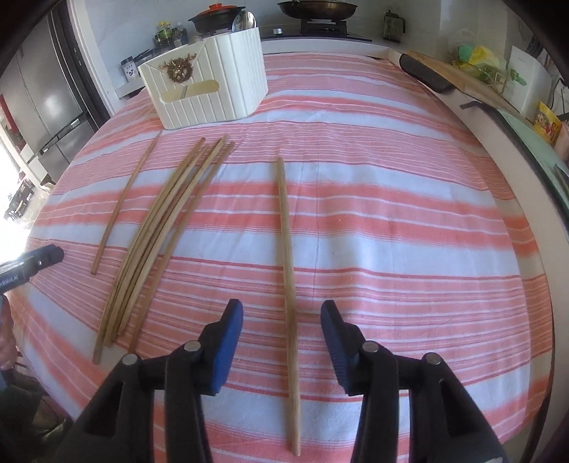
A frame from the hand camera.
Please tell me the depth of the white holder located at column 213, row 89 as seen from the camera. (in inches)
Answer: 8.5 in
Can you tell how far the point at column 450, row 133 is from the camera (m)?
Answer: 0.218 m
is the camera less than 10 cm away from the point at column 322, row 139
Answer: no
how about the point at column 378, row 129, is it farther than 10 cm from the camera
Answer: yes
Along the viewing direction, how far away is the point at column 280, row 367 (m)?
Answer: 0.114 m
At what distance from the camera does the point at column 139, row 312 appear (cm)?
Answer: 13.7 cm
